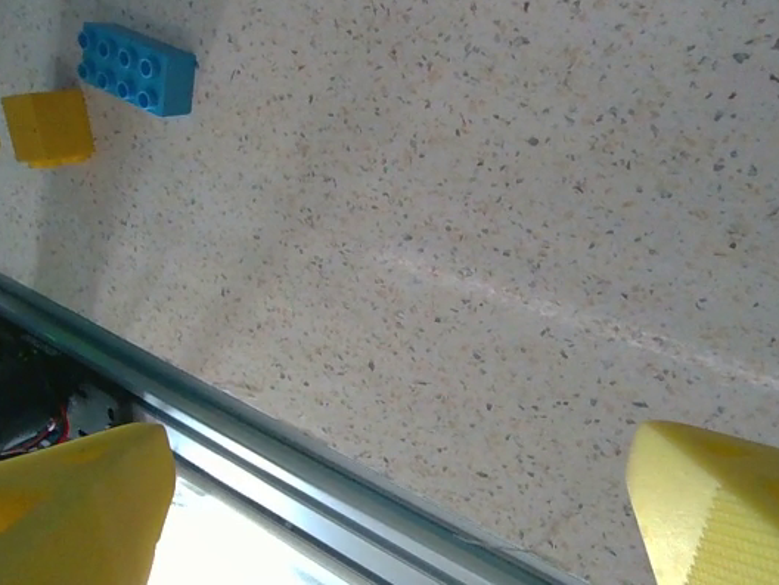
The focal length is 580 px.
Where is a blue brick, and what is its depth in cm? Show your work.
Pixel: (149, 74)
Edge pixels: (124, 99), (147, 37)
Apparent size = √((147 − 124)² + (99 − 37)²) = 66 px
Actual size ≈ 3.4 cm
Distance = focal length × actual size ÷ apparent size = 580 × 3.4 ÷ 66 = 29.9 cm
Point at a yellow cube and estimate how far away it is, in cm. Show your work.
Pixel: (49, 123)
Edge pixels: (42, 93), (56, 164)
Apparent size = √((56 − 42)² + (164 − 93)²) = 72 px
Actual size ≈ 4.0 cm
Distance = focal length × actual size ÷ apparent size = 580 × 4.0 ÷ 72 = 32.2 cm
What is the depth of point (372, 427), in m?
0.30
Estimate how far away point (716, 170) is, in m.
0.19
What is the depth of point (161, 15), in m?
0.30
